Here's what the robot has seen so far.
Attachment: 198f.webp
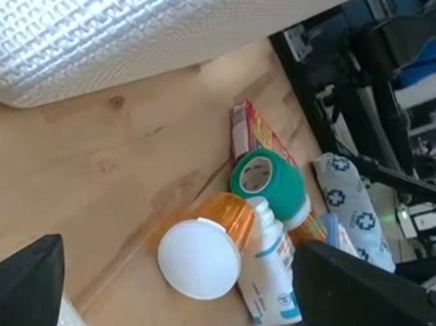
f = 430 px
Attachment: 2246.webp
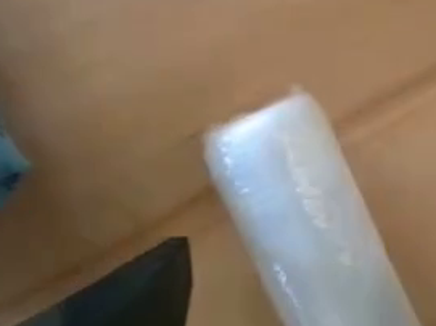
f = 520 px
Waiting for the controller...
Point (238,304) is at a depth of 13.0 cm.
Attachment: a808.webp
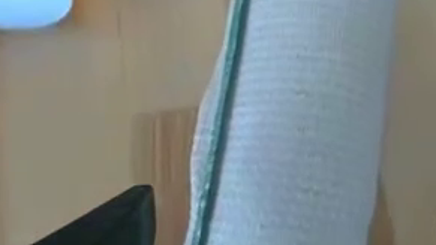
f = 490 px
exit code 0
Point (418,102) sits 18.5 cm from the camera.
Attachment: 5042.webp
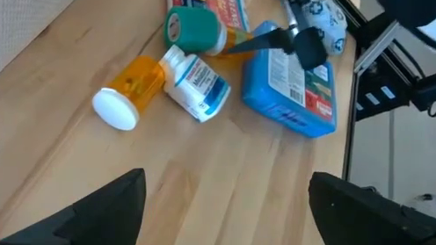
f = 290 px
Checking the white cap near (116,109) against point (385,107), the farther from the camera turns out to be point (385,107).
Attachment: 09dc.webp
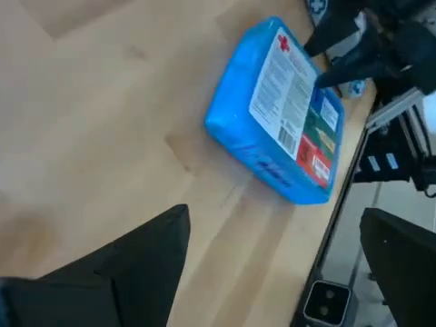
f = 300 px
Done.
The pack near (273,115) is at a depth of 26.1 cm.
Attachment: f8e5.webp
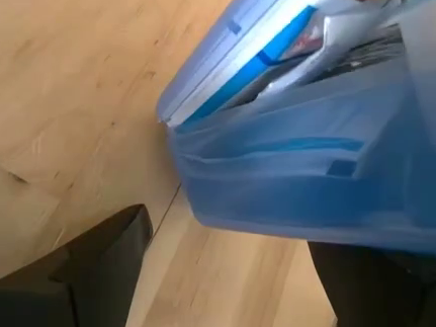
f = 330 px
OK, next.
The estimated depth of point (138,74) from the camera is 10.2 cm.
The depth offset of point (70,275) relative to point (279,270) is -9.2 cm.
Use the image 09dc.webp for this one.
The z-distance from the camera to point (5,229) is 16.8 cm.
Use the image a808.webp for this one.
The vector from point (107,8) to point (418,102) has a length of 13.2 cm.
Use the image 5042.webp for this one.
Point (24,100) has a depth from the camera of 23.9 cm.
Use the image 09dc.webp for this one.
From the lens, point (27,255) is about 17.2 cm away.
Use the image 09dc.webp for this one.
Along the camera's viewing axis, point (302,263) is 32.8 cm out.
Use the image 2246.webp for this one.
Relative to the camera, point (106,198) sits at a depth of 12.9 cm.
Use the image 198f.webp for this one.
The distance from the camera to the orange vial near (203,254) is 20.0 cm.
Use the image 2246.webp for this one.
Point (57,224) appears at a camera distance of 13.0 cm.
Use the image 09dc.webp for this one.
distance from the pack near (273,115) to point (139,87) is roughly 11.4 cm
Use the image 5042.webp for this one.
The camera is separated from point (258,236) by 33.6 cm.
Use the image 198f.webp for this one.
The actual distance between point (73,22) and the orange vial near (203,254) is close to 12.0 cm.
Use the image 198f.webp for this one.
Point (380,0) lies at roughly 63.2 cm from the camera.
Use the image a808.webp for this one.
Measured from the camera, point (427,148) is 18.1 cm away.
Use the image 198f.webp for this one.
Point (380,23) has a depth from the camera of 61.5 cm.
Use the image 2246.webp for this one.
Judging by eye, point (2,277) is 13.1 cm from the camera.
